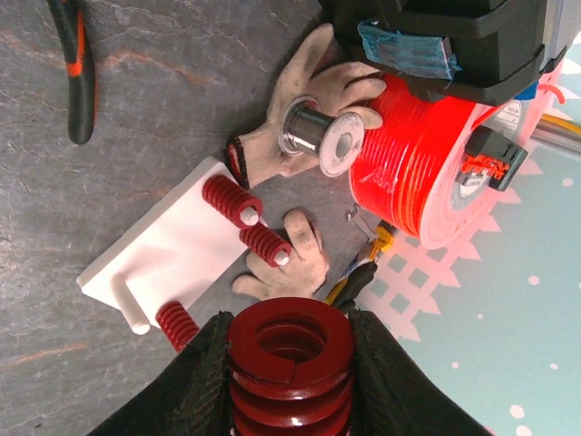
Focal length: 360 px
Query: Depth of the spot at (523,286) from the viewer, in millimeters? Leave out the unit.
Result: 589
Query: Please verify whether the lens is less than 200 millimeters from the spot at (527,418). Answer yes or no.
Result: No
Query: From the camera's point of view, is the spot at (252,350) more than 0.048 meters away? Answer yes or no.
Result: Yes
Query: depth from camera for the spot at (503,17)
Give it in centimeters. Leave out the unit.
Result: 19.9
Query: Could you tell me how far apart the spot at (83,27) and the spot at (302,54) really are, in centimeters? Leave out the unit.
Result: 18.0
